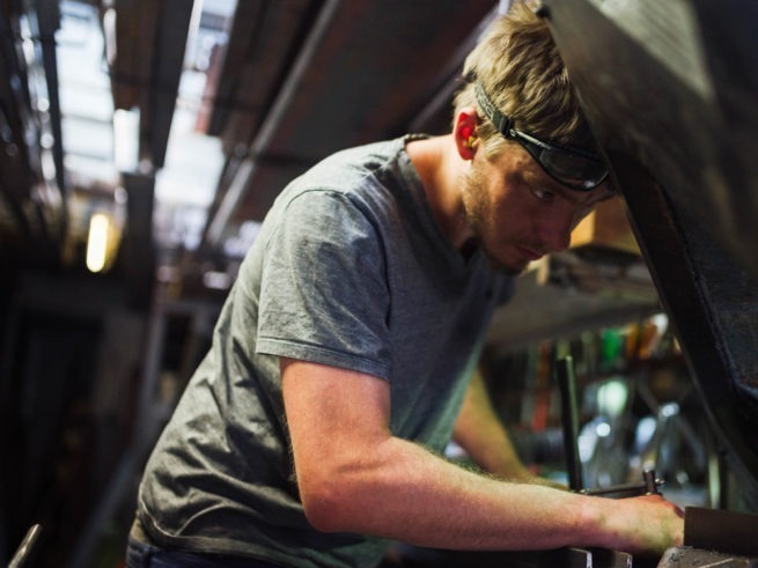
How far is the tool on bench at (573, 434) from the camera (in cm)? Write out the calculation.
Edges: (558, 358), (657, 493)
Actual span ≈ 26.7 cm
Span in the image = √((657 - 558)² + (493 - 358)²) = 167 px
Focal length ≈ 820 px
Depth = focal length · actual span / span in the image = 820 · 26.7 / 167 = 131.1 cm
